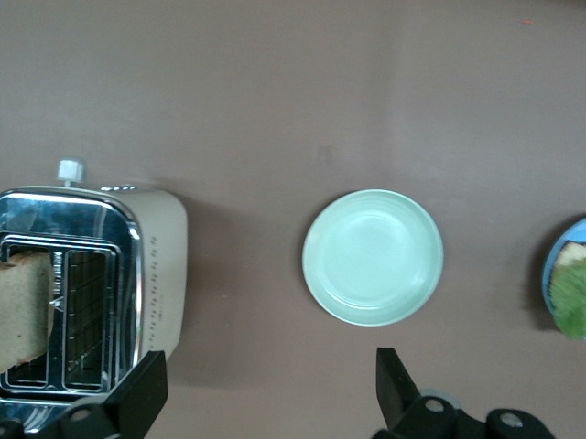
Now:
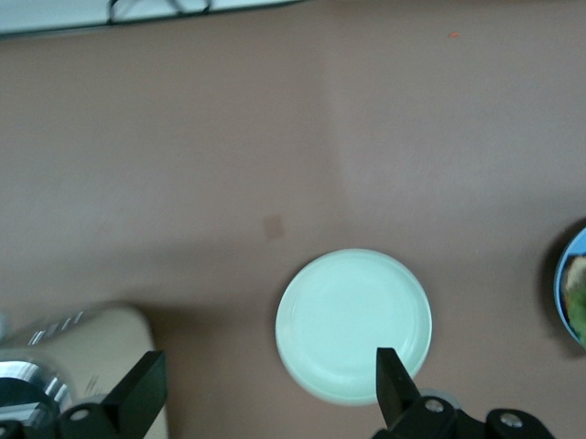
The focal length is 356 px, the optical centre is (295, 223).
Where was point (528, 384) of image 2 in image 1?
[501, 342]
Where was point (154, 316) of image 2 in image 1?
[192, 210]
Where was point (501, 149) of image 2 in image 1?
[536, 135]
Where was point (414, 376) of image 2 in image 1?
[412, 313]
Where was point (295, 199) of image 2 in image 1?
[348, 133]
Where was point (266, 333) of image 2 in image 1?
[292, 248]
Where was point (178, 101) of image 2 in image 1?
[263, 12]
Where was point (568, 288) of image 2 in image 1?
[557, 267]
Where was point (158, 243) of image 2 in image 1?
[213, 142]
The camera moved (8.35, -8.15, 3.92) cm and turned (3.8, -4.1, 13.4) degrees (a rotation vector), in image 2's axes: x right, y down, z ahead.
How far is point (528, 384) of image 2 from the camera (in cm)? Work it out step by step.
Match in image 1: (501, 342)
Lens distortion: small
With the camera's turn undone = (501, 342) rotated by (-3.8, 4.1, -13.4) degrees = (568, 317)
Disparity in y = 317 - 384 = -67 px
Pixels from centre = 317 - 223 = 94 px
Depth = (focal length × move down - pixels from centre × move ahead) / disparity = (356 × (-8.15) - 94 × 3.92) / (-67) = (-2901.4 - 368.48) / (-67) = -3269.88 / (-67) = 48.8 cm
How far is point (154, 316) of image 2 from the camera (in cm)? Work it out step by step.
Match in image 1: (192, 210)
Lens distortion: small
With the camera's turn undone = (192, 210) rotated by (-3.8, 4.1, -13.4) degrees = (221, 254)
Disparity in x = 221 - 154 = 67 px
Pixels from centre = 221 - 295 = -74 px
Depth = (focal length × move right - pixels from centre × move ahead) / disparity = (356 × 8.35 - (-74) × 3.92) / 67 = (2972.6 - (-290.08)) / 67 = 3262.68 / 67 = 48.7 cm
